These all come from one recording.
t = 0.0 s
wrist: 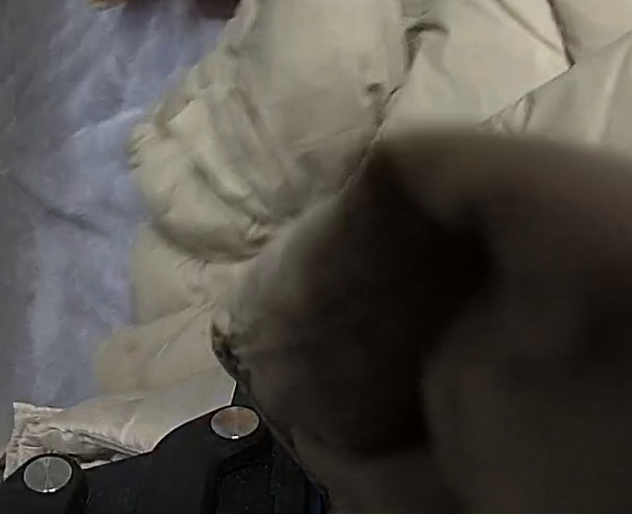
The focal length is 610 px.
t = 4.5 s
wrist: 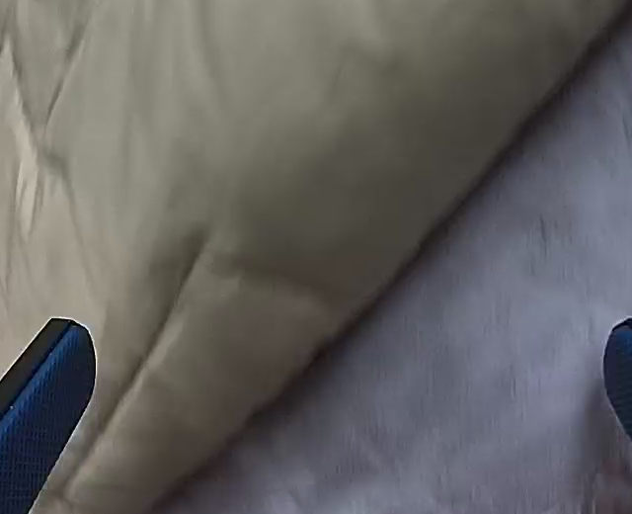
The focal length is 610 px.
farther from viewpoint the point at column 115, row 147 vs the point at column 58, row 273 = The point at column 58, row 273.
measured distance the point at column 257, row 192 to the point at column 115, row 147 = 0.04 m.
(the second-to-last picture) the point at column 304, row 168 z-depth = 0.25 m.
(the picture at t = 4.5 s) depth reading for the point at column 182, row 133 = 0.11 m.
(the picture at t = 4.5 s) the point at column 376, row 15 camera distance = 0.09 m.
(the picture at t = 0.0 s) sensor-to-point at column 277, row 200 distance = 0.27 m.
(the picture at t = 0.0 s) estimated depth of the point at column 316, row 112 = 0.24 m.
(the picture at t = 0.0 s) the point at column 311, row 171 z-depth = 0.25 m.
